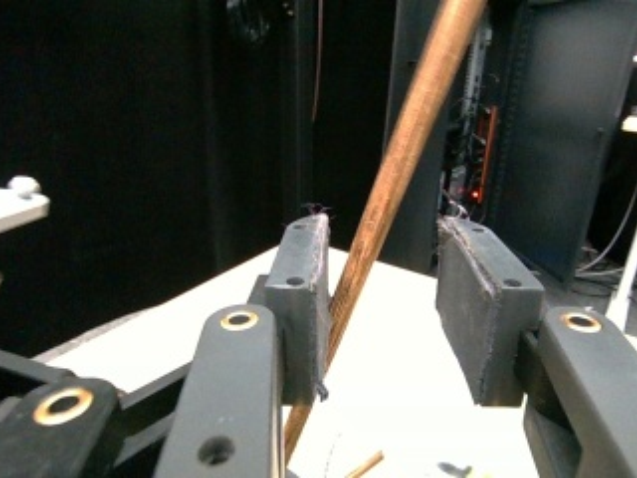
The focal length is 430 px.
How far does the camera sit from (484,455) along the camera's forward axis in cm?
30.8

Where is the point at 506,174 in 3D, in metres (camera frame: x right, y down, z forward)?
(0.820, -0.282, 1.829)

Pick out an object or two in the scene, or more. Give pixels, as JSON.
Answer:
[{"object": "stick", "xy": [397, 168]}]

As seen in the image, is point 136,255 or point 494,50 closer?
point 136,255

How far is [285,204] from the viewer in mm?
1550

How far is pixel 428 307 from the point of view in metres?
0.50

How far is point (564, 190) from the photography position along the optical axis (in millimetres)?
1480

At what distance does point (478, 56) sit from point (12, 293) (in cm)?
177.5

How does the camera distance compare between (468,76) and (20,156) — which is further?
(468,76)

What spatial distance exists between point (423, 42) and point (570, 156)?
64.2 cm

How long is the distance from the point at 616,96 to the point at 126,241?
147.0cm

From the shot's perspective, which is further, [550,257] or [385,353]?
[550,257]

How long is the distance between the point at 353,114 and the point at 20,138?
34.14 inches

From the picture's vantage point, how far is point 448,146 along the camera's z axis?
177.8 centimetres

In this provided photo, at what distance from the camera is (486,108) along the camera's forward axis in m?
1.81

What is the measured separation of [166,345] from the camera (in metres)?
0.45

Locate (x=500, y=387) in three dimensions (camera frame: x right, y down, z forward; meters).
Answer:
(0.034, 0.028, 0.078)

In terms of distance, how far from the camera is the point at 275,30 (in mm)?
1327
